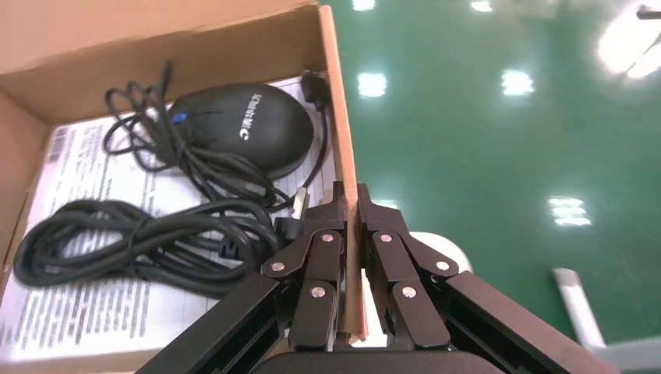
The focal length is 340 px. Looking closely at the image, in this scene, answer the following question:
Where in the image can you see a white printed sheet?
[78, 312]

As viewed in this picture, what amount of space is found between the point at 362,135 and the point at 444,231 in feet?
1.57

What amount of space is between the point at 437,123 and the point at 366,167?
0.35 metres

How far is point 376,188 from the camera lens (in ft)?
4.09

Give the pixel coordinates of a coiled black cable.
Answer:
(132,242)

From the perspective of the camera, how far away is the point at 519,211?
120.3 cm

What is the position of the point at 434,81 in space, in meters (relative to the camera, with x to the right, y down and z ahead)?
(0.435, -0.467, 1.449)

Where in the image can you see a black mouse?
(242,125)

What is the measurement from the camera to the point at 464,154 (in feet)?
4.28

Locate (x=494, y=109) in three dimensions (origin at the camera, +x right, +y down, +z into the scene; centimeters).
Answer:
(66.5, -33.4, 138.9)

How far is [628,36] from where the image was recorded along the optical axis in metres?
1.52

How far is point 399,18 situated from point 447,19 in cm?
22.5

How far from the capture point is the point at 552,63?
1478 millimetres

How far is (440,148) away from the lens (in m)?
1.32

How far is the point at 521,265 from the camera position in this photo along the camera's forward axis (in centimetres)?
111.7

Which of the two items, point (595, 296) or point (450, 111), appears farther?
point (450, 111)

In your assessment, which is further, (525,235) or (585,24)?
(585,24)

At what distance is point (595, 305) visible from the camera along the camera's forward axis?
1.05 metres

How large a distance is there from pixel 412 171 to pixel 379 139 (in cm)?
18.2
